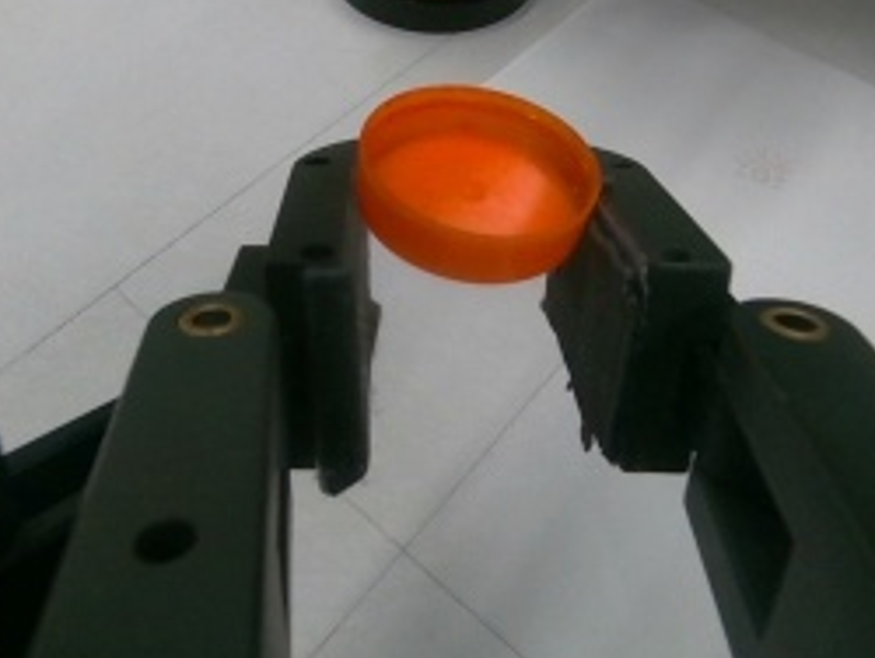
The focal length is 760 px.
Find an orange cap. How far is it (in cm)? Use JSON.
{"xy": [477, 180], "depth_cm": 10.6}
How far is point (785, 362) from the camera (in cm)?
7.2
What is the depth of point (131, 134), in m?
0.210
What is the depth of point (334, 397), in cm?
8.6
